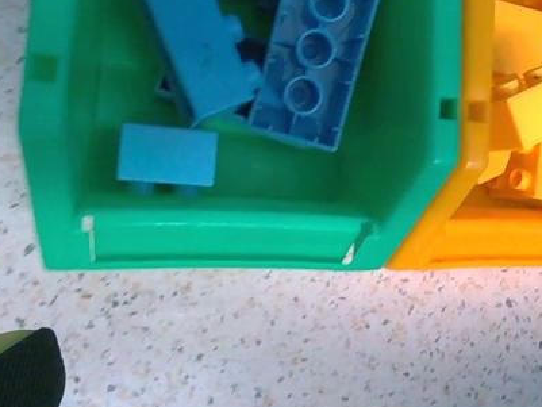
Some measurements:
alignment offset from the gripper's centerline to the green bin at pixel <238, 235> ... left: 2.5cm, down: 2.8cm
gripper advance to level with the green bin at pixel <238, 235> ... 8.0cm
